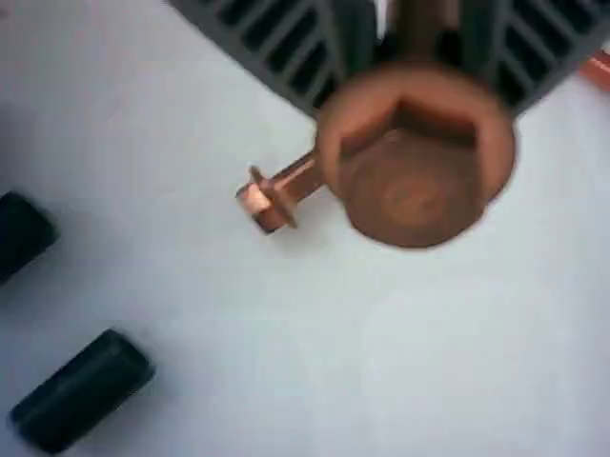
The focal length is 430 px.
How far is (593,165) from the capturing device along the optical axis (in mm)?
266

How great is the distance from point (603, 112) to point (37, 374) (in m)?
0.40

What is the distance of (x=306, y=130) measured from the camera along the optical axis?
264mm

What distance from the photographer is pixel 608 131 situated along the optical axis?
262 mm

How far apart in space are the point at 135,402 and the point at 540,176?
0.30m

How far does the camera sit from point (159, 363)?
287mm

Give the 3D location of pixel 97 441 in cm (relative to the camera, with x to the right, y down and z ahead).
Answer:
(-14.1, 14.5, 29.3)

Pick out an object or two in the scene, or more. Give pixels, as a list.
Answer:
- held bolt (416, 157)

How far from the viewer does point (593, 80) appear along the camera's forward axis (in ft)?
0.84

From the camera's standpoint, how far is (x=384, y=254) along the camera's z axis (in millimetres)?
276

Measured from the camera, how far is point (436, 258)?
0.907 ft

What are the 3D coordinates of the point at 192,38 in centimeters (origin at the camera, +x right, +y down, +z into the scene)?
(-6.6, -11.2, 25.5)

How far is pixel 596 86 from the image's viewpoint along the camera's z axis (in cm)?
25.9
